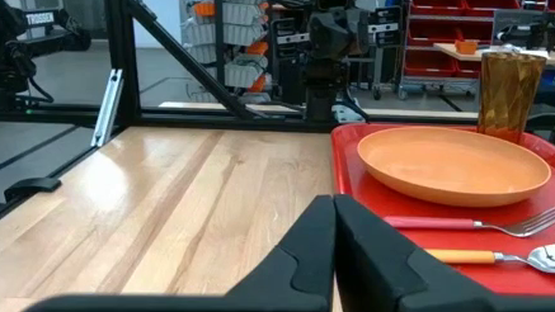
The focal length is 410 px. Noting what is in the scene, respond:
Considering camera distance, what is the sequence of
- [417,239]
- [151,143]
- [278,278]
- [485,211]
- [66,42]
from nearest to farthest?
1. [278,278]
2. [417,239]
3. [485,211]
4. [151,143]
5. [66,42]

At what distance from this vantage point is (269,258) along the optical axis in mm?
69

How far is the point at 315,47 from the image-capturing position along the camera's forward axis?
0.567 m

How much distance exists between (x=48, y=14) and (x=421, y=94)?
3812 millimetres

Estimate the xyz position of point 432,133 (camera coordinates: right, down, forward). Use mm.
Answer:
(247, -36, 644)

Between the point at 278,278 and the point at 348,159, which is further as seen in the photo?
the point at 348,159

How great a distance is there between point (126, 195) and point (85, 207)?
48 mm

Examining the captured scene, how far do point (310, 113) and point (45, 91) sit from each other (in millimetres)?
568

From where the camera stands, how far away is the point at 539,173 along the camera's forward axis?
504 millimetres

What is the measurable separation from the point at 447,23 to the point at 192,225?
3.914 metres

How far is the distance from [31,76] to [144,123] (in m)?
0.254

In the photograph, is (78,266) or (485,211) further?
(485,211)

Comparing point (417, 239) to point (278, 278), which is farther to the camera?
point (417, 239)

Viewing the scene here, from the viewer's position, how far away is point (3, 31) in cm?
76.2

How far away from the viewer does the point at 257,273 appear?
66 millimetres

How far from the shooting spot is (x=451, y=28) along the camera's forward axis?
3.754 m

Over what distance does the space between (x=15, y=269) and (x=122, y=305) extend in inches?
16.45

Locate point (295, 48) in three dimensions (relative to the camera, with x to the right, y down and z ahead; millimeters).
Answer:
(26, -152, 575)

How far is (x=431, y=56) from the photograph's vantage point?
12.893ft

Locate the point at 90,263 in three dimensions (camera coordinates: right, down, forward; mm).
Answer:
(-172, 99, 386)

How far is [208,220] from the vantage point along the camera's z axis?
1.525ft

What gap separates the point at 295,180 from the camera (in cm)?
56.2

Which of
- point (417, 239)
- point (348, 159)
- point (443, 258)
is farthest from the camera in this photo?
point (348, 159)
